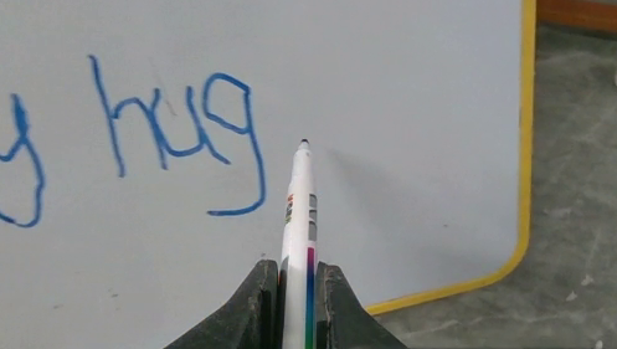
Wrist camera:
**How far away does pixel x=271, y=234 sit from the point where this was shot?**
25.0cm

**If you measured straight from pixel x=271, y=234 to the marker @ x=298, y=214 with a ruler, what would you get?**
8.9cm

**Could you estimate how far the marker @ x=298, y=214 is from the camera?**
16.3cm

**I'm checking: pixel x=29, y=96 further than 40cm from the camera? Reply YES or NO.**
NO

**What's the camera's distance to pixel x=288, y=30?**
21.2cm

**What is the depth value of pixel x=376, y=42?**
21.7cm

